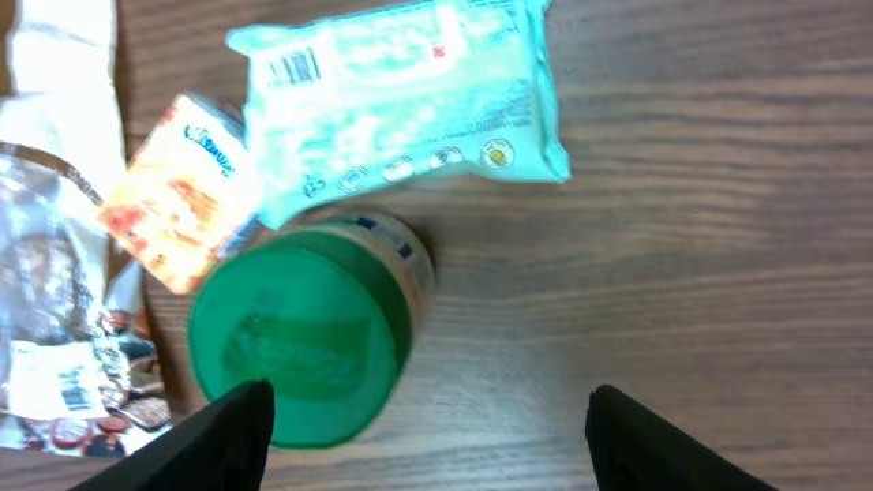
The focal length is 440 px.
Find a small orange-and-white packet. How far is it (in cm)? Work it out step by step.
Position in the image: (178, 212)
Edges: (142, 264), (241, 127)
Apparent size = sqrt((241 - 142)^2 + (264 - 127)^2) = 169 px
Actual size: about 7.7 cm
Distance from the camera = focal length * actual size / apparent size = 440 * 7.7 / 169 = 20.0 cm
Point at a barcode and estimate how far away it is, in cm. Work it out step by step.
Position in the image: (295, 70)
Edges: (273, 75), (317, 63)
Apparent size = sqrt((317 - 273)^2 + (75 - 63)^2) = 46 px
Actual size: about 1.8 cm
Distance from the camera = focal length * actual size / apparent size = 440 * 1.8 / 46 = 17.2 cm
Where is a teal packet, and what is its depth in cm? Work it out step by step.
Position in the image: (401, 90)
Edges: (246, 129), (551, 79)
Apparent size = sqrt((551 - 246)^2 + (129 - 79)^2) = 309 px
Actual size: about 12.3 cm
Distance from the camera = focal length * actual size / apparent size = 440 * 12.3 / 309 = 17.5 cm
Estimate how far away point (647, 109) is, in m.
0.181
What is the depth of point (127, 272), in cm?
22.0
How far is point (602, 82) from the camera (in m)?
0.181
